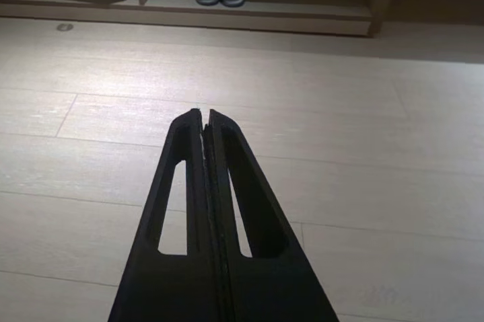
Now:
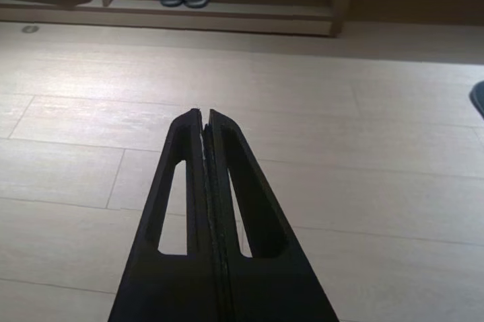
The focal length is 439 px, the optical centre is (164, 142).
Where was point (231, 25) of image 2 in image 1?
[269, 25]
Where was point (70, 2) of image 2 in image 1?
[105, 0]
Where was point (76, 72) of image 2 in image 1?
[116, 71]
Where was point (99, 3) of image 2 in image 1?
[135, 1]
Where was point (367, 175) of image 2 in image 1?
[422, 176]
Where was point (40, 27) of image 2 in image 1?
[74, 25]
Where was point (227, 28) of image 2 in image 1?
[264, 27]
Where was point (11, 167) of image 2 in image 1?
[62, 166]
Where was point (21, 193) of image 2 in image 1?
[75, 193]
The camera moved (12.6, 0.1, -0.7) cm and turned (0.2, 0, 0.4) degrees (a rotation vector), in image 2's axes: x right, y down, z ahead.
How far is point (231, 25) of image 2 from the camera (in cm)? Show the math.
Match in image 1: (269, 25)
Lens distortion: small
Without the rotation = (269, 25) rotated by (-0.2, 0, -0.4) degrees = (268, 26)
Shift in x = 268 - 231 = 37 px
Pixels from centre = 268 - 164 = 104 px
Depth = (focal length * move right - pixels from centre * move ahead) / shift = (439 * 12.6 - 104 * (-0.7)) / 37 = (5531.4 - (-72.8)) / 37 = 5604.2 / 37 = 151.5 cm
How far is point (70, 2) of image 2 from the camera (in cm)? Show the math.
Match in image 1: (105, 0)
Lens distortion: small
Without the rotation = (105, 0) rotated by (-0.2, 0, -0.4) degrees = (104, 2)
Shift in x = 104 - 70 = 34 px
Pixels from centre = 104 - 164 = -60 px
Depth = (focal length * move right - pixels from centre * move ahead) / shift = (439 * 12.6 - (-60) * (-0.7)) / 34 = (5531.4 - 42) / 34 = 5489.4 / 34 = 161.5 cm
